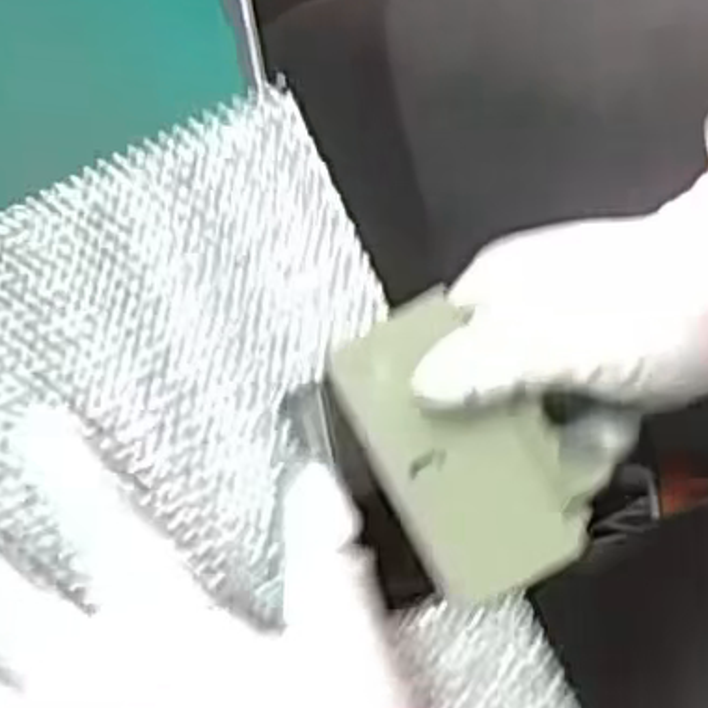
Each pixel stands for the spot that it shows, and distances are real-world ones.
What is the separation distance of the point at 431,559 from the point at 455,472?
26mm

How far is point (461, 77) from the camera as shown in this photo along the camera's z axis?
0.534 m

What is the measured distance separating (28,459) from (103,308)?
49 millimetres

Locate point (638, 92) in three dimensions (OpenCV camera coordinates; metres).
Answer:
(0.125, -0.115, 0.525)

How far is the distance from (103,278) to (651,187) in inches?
10.19

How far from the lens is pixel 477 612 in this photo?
34.6 cm

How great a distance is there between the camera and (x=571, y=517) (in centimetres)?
34.4

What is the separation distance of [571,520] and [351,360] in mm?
78

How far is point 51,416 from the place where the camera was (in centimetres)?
37.3

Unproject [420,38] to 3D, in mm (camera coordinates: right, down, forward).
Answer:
(30, -141, 542)

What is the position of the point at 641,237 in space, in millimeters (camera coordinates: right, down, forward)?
(89, -36, 369)

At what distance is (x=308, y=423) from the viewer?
368 millimetres

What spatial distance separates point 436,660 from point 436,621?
1.1 cm

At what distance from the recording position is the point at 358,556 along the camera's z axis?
0.344 metres

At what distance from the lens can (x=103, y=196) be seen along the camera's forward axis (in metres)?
0.378

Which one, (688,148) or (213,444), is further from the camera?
(688,148)

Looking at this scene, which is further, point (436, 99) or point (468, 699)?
point (436, 99)

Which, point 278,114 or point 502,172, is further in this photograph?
point 502,172

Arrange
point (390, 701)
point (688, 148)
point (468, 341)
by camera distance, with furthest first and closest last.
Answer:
1. point (688, 148)
2. point (468, 341)
3. point (390, 701)

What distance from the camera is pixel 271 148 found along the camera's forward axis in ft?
1.225

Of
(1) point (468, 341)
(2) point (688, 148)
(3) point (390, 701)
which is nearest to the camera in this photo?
(3) point (390, 701)

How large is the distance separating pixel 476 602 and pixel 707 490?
0.278m

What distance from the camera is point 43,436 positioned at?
372 millimetres
